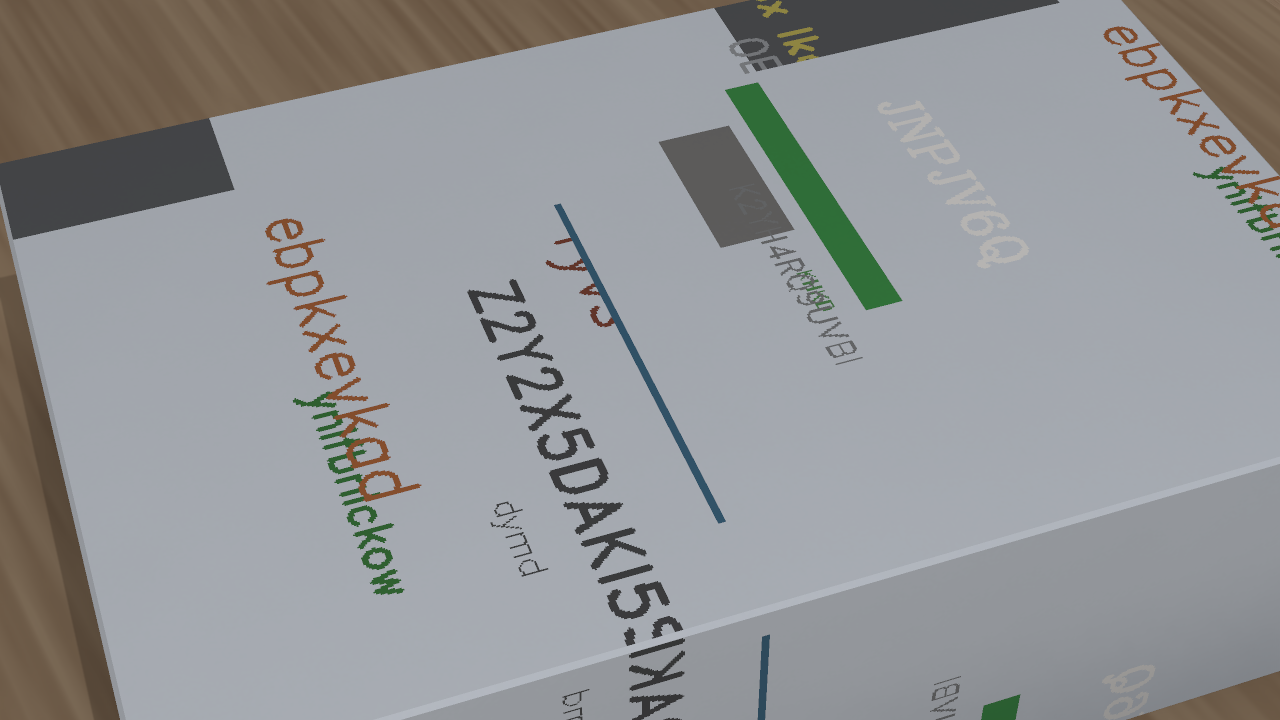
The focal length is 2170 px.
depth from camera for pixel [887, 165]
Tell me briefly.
That's 40.2 cm.
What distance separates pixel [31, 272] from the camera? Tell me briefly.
38.2 cm or so.
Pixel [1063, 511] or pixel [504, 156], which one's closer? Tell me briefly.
Going with pixel [1063, 511].
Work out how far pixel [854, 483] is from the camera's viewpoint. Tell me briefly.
34.5 cm, roughly.
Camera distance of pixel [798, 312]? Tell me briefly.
Approximately 37.3 cm.
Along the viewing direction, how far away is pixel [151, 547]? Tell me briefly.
It's roughly 33.6 cm from the lens.
